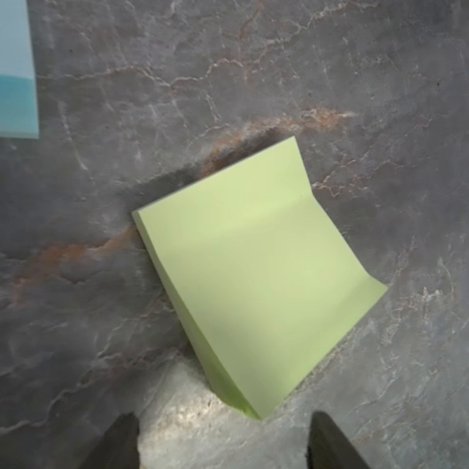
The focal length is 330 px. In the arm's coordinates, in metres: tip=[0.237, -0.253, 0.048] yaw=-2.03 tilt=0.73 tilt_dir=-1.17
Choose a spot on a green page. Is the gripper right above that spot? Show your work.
Green page: at (268, 285)
Where the gripper would land: (172, 394)
Error right in the picture ≈ 0.040 m
Error up in the picture ≈ 0.038 m
Picture right, in the arm's axes = (cos(yaw), sin(yaw)) = (cos(-2.03), sin(-2.03)) = (-0.443, -0.896)
Picture up, in the arm's axes = (-sin(yaw), cos(yaw)) = (0.896, -0.443)
Move = error right · picture right + error up · picture up = 0.040 · (-0.443, -0.896) + 0.038 · (0.896, -0.443) = (0.016, -0.053) m
Goal = tip + move = (0.237, -0.253) + (0.016, -0.053) = (0.253, -0.306) m
Distance to move = √(0.016² + (-0.053)²) = 0.055 m
Lined up (within 0.02 m)? 0.055 ≥ 0.02, so no
